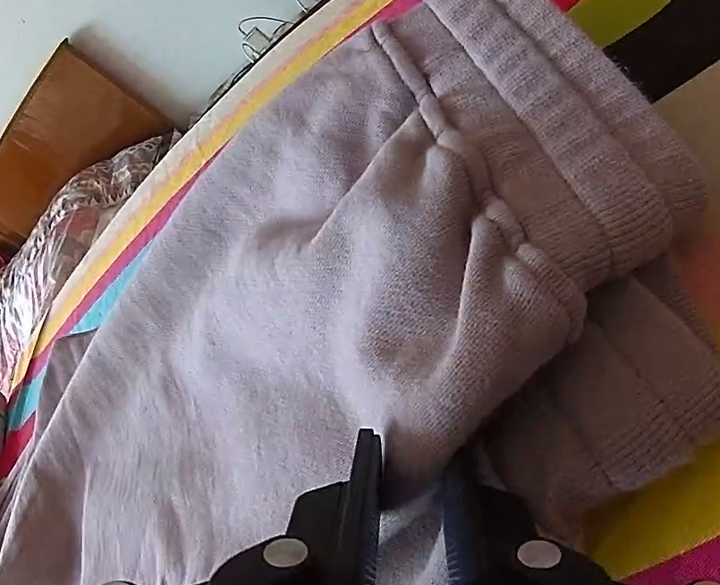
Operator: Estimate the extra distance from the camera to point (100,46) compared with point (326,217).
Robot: About 126.9 centimeters.
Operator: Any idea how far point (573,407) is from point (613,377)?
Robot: About 1.1 centimeters.
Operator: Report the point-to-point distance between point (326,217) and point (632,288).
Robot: About 10.0 centimeters.
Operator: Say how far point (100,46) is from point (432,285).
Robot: About 172.7 centimeters.
